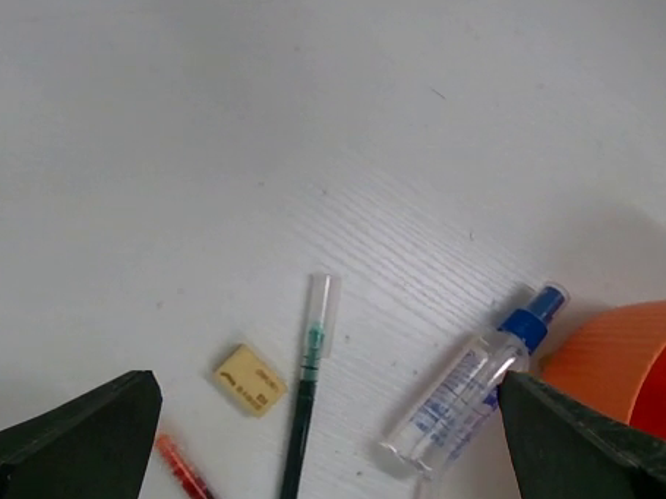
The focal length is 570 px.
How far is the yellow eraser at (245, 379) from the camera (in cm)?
28.5
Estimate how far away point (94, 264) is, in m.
0.27
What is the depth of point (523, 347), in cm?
31.2
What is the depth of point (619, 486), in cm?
8.6
